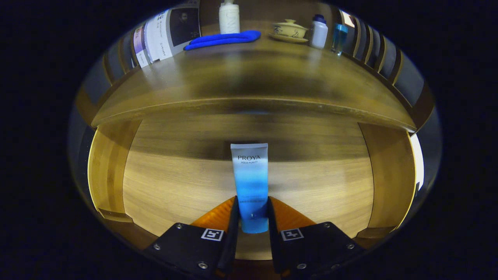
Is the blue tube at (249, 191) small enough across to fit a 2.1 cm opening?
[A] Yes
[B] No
B
